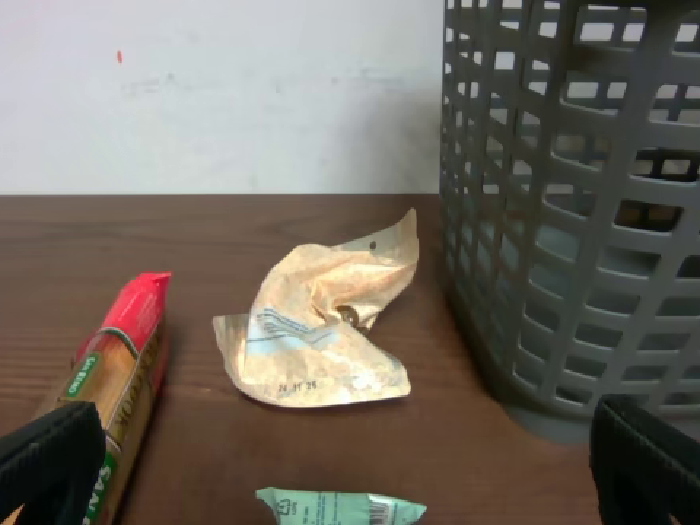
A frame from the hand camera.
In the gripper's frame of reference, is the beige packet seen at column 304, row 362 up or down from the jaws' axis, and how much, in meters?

0.116 m down.

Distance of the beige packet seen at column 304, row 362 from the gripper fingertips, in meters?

About 0.208 m.

